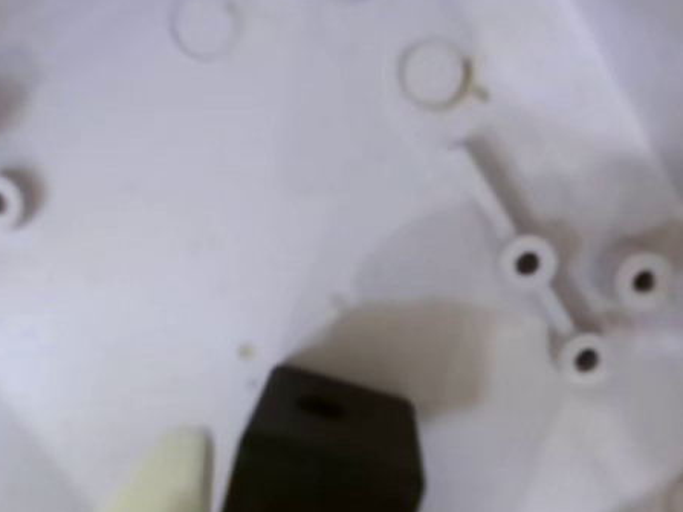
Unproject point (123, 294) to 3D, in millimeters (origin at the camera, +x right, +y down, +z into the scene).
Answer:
(-26, 5, 156)

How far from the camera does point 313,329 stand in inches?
6.12

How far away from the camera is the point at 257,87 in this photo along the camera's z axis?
149mm

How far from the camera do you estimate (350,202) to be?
151 millimetres

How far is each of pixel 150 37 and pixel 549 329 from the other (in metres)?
0.057

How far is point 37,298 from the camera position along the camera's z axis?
158 mm

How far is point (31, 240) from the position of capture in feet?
0.511

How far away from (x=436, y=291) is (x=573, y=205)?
0.062 ft

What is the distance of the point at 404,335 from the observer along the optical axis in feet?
0.509

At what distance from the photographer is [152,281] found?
0.511ft

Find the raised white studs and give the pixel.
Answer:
(529, 259)

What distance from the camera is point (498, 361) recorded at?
155mm

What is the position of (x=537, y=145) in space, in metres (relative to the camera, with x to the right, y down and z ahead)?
(0.022, -0.013, 0.148)

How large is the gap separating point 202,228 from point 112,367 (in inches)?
0.83

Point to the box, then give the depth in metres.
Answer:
(369, 164), 0.150 metres
